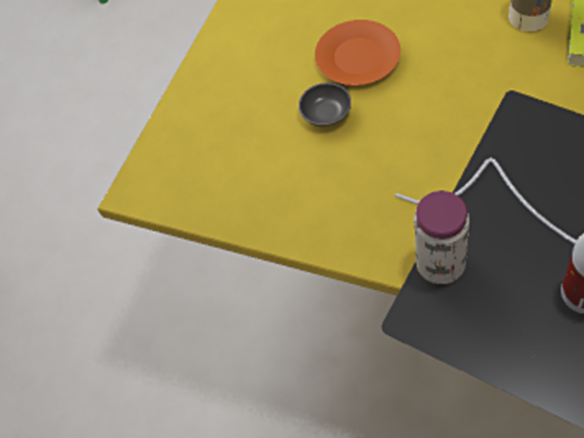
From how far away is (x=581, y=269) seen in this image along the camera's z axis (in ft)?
2.955

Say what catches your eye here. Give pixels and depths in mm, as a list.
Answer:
- plate (358, 51): 1258 mm
- jar (442, 237): 923 mm

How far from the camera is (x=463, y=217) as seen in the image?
0.923 metres

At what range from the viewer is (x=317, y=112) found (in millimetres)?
1209

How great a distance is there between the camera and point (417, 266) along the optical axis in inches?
41.08

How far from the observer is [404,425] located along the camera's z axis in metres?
1.577

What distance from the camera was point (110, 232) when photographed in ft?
6.271
